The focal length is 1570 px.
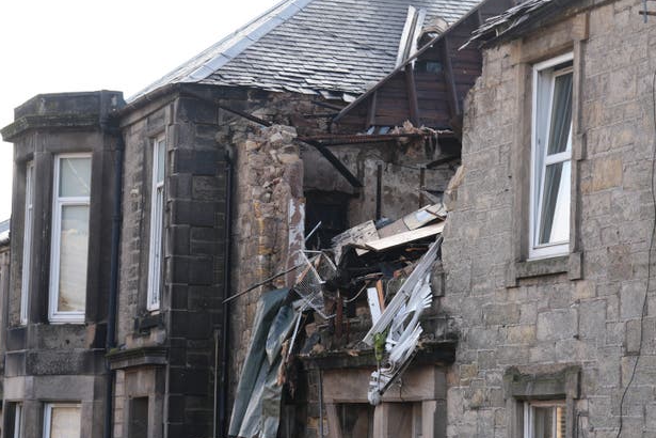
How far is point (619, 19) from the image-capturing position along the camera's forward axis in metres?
12.4

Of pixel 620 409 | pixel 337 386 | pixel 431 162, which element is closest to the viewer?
pixel 620 409

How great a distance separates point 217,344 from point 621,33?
8.78m

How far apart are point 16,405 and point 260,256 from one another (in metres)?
6.73

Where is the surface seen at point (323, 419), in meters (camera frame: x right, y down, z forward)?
(-0.05, 2.14, 16.80)

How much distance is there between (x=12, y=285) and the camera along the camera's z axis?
24.2 metres

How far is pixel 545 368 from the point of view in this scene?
42.3 feet

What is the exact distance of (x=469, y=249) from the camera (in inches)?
558

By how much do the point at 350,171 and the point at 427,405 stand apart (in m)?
6.06

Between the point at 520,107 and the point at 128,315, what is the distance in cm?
967

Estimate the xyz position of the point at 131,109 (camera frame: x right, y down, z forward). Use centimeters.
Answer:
(-273, -152, 2190)

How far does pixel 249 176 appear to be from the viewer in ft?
63.8

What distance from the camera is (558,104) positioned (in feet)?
43.9

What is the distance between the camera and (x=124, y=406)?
21464 mm

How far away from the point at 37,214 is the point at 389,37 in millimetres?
5724

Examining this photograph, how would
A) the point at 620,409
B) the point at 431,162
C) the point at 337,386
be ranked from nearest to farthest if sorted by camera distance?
the point at 620,409, the point at 337,386, the point at 431,162

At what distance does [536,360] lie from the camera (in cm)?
1301

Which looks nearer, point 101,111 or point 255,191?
point 255,191

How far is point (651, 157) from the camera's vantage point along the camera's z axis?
11.8m

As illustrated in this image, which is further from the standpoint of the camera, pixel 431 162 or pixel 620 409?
pixel 431 162

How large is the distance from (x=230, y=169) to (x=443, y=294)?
241 inches

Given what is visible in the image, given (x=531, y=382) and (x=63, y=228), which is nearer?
(x=531, y=382)

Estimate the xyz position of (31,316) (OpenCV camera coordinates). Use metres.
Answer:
(-4.32, 1.42, 22.91)
